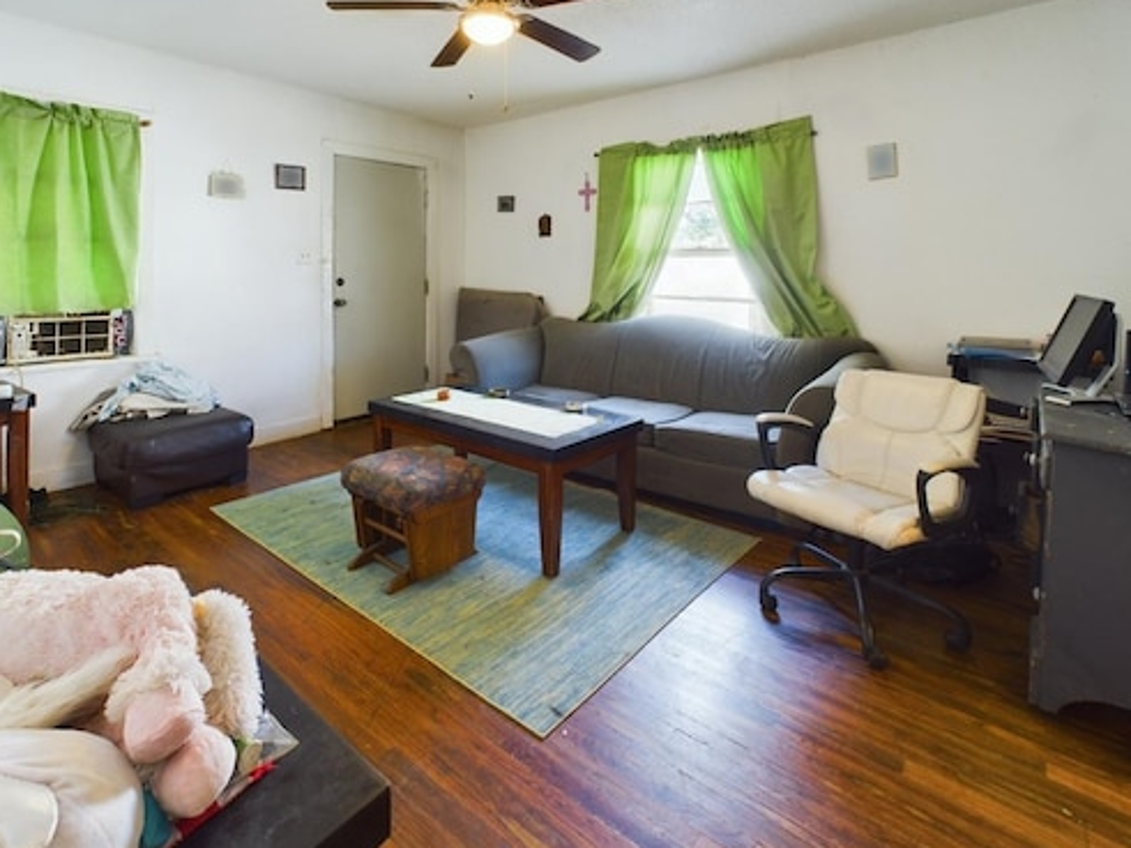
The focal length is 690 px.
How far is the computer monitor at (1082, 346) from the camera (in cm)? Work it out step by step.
Edges: (1110, 300), (1059, 386)
Actual size ≈ 36.6 cm
Apparent size = √((1110 - 1059)² + (386 - 300)²) = 100 px
Distance = focal length · actual size / apparent size = 690 · 36.6 / 100 = 252.5 cm
